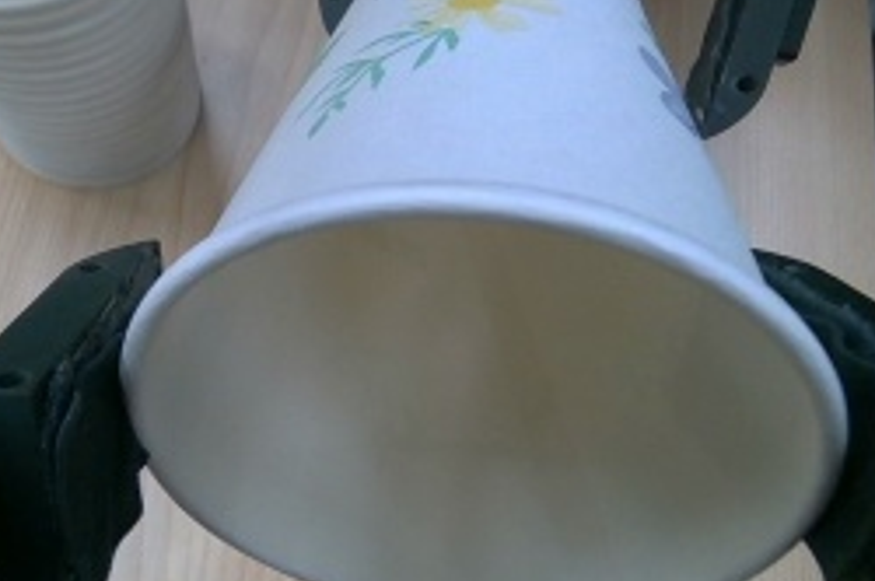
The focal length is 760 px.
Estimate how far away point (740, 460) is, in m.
0.081
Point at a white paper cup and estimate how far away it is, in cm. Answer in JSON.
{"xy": [484, 390], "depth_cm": 10.6}
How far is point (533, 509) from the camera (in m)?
0.096
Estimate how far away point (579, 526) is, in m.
0.093
